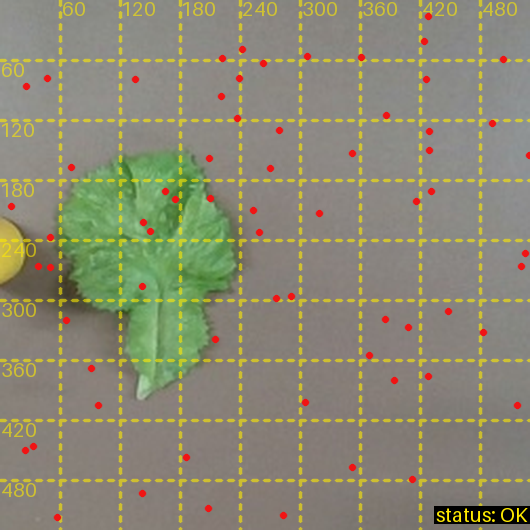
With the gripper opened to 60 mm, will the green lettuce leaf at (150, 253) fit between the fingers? No.
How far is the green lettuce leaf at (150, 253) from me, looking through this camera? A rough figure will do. ~553 mm.
